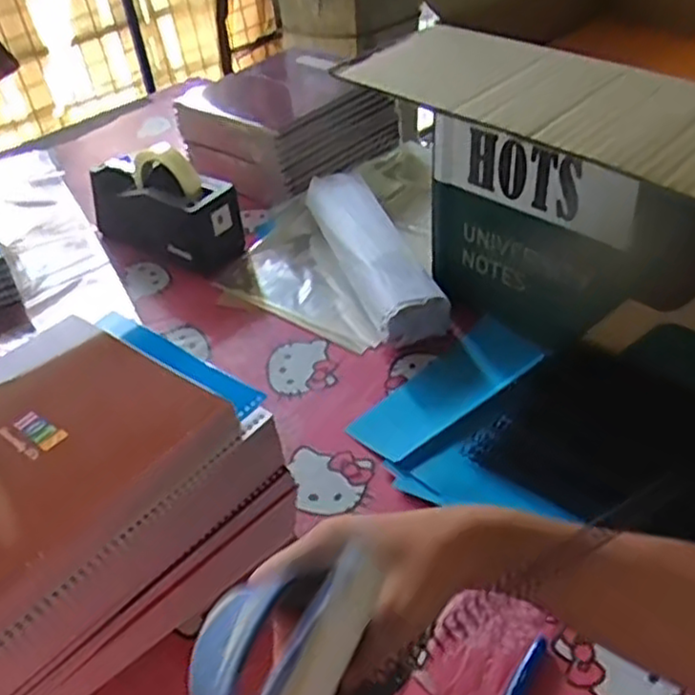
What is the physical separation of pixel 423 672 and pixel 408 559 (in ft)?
0.65

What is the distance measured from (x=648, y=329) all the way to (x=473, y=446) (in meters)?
0.19

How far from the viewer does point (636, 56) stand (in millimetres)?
884

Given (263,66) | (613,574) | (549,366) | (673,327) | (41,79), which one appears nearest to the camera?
(613,574)

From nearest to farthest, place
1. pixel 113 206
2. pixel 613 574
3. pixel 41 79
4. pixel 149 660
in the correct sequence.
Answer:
1. pixel 613 574
2. pixel 149 660
3. pixel 113 206
4. pixel 41 79

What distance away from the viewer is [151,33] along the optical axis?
2007mm

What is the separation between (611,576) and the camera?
1.177 feet

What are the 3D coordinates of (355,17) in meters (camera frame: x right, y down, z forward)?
(0.023, -0.944, 2.086)

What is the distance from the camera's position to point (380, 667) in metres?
0.33

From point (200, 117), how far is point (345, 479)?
0.63 m

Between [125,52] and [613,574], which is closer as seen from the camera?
[613,574]

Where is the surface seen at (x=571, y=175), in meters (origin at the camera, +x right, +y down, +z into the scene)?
(0.190, -0.146, 0.618)

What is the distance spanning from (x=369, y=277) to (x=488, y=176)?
0.546ft

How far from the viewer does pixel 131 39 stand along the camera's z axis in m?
1.98

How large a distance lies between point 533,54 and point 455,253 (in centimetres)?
22.6

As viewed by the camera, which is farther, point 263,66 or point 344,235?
point 263,66

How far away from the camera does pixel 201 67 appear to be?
218.0cm

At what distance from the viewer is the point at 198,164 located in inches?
42.49

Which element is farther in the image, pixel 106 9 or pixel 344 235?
pixel 106 9

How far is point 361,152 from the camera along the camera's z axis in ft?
3.92

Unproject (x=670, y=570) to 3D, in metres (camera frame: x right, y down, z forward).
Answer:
(0.156, 0.107, 0.352)

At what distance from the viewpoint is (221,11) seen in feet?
6.87

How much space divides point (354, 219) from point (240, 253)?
17.9 cm
